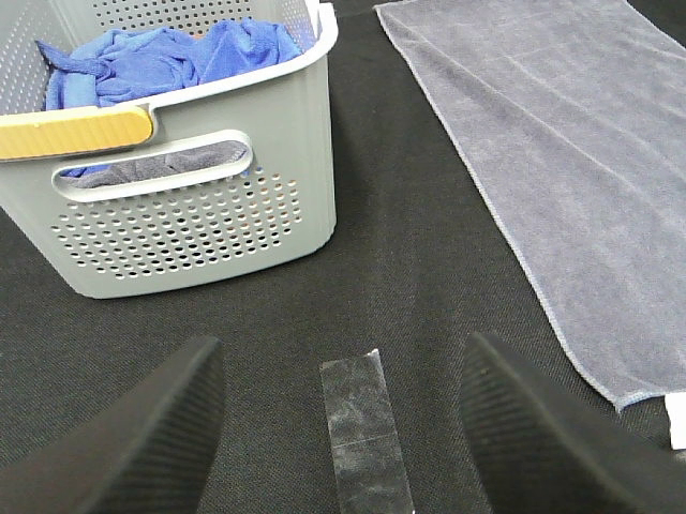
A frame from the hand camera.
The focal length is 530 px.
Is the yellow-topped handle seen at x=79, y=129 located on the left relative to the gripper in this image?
Yes.
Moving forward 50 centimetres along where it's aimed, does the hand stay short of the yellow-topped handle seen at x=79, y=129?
No.
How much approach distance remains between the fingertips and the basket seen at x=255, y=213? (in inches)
Roughly 10.9 inches.
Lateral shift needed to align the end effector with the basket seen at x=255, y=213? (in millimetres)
From here, 60 millimetres to the left.
